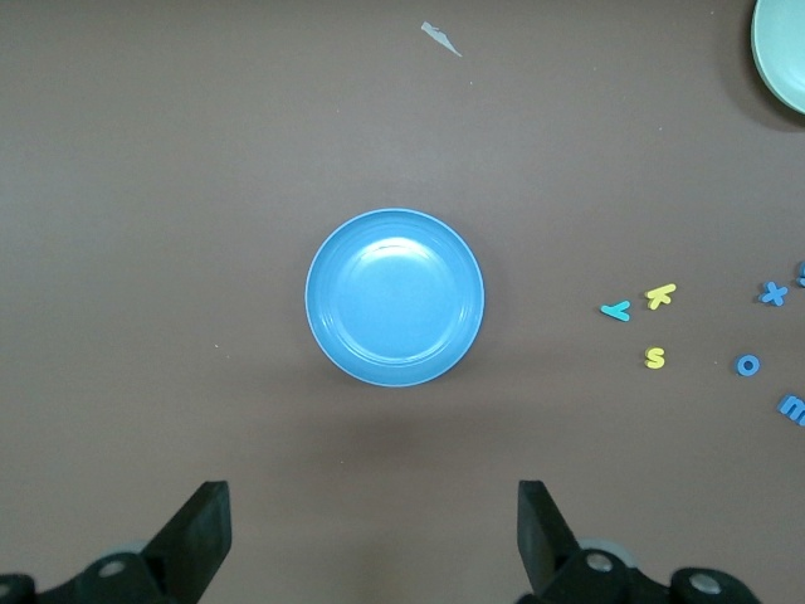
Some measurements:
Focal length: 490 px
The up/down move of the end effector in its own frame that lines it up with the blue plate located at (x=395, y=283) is 5 centimeters up.
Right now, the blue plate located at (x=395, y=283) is 40 centimeters from the gripper tips.
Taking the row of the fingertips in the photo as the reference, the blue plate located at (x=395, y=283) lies above it.
